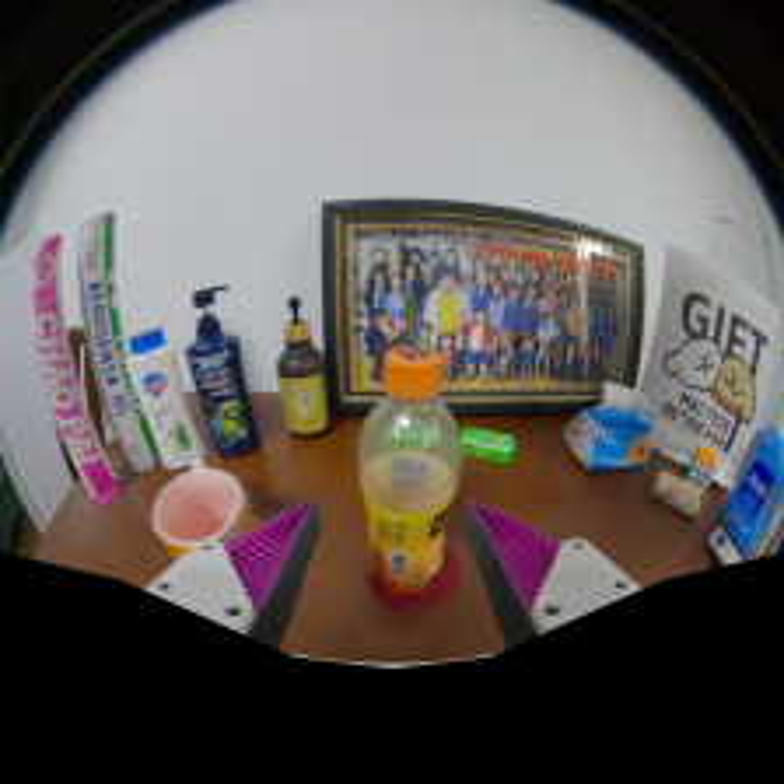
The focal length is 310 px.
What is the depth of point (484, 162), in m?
0.41
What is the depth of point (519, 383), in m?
0.50
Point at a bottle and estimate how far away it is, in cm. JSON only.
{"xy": [411, 446], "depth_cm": 15.8}
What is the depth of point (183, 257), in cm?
47.3
